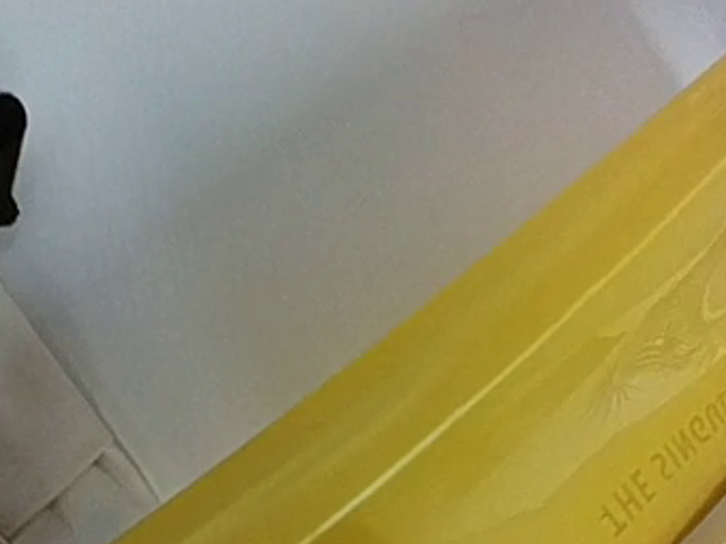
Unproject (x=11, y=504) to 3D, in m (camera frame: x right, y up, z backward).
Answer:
(-0.091, -0.061, -0.169)

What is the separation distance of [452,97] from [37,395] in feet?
0.693

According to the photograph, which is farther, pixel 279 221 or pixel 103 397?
pixel 279 221

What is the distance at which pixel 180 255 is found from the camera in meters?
0.245

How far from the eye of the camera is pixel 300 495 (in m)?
0.077

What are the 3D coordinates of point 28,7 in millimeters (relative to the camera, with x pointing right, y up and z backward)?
(-130, 104, -253)

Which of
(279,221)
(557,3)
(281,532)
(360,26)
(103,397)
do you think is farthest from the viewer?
(557,3)

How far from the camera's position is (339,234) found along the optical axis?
0.886 feet

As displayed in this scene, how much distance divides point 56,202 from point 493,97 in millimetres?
194

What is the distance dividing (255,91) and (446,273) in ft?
0.337

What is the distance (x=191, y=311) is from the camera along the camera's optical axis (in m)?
0.240

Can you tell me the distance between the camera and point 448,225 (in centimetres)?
29.0

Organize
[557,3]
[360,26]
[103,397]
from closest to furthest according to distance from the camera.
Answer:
[103,397] → [360,26] → [557,3]

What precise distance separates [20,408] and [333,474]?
14.1cm

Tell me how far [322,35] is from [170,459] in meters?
0.183

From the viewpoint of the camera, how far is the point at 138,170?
0.817 ft

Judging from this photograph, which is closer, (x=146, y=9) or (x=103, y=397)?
(x=103, y=397)

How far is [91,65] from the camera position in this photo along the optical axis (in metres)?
0.255

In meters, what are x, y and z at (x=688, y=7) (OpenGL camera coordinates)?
(0.209, 0.168, -0.415)

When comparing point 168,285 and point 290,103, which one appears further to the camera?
point 290,103

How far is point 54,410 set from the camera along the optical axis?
0.192 m

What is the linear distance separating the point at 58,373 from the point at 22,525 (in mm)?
48

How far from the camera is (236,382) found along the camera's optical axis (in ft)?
0.782
